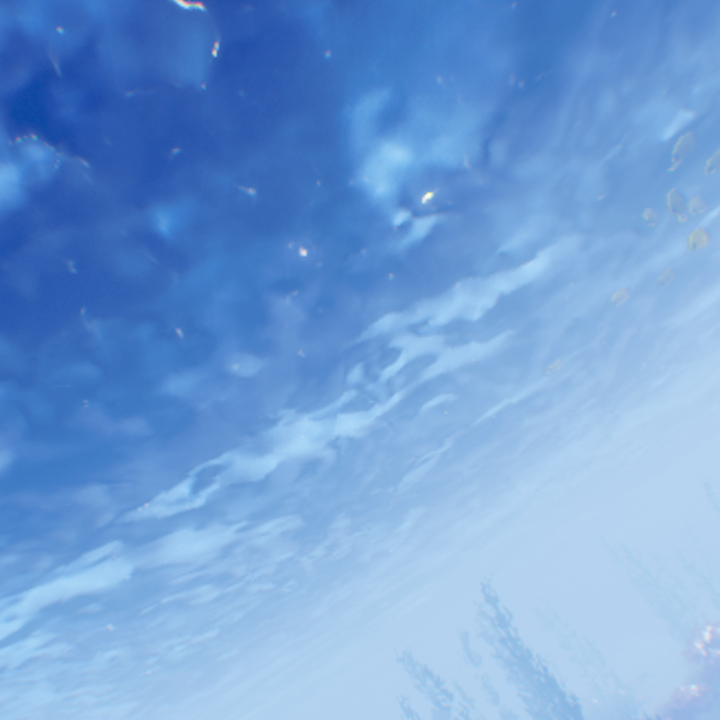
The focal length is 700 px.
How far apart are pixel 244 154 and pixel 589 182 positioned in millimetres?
8350

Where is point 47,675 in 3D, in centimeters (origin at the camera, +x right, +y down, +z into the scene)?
(-1035, 1045, 2169)

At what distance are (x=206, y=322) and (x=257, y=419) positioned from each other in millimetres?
4155

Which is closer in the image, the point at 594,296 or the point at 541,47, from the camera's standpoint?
the point at 541,47

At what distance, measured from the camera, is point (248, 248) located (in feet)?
35.0

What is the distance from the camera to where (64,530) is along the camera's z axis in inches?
571

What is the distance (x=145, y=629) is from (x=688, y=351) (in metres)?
26.6

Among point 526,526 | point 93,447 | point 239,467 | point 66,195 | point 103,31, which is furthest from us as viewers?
point 526,526

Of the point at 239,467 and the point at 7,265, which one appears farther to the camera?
the point at 239,467

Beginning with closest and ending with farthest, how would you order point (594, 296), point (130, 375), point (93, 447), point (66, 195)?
1. point (66, 195)
2. point (130, 375)
3. point (93, 447)
4. point (594, 296)

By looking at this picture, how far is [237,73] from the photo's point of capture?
8255 millimetres

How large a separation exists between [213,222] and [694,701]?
21379mm

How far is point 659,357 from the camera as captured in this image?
31246 mm

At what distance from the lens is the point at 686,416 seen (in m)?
51.7

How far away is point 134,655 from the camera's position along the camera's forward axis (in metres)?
25.4

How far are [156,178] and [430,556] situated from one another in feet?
125

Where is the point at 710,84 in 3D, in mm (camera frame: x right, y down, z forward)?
(6633, -5117, 14303)

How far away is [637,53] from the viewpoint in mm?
12200

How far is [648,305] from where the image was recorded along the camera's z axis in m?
24.0

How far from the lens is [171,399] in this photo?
1274 centimetres

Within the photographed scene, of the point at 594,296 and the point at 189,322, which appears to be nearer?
the point at 189,322

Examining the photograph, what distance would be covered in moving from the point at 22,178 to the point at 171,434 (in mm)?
6920

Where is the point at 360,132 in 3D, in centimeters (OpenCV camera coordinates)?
(-2, -304, 1006)
